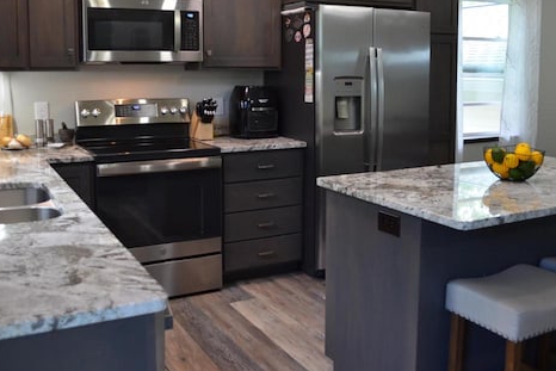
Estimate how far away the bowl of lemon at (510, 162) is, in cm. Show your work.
Edge pixels: (485, 162), (544, 153)
Real size ≈ 25.2 cm
Size in pixels = sqrt((544 - 485)^2 + (162 - 153)^2) = 60 px
Focal length ≈ 590 px
Distance = focal length * real size / size in pixels = 590 * 25.2 / 60 = 247.8 cm
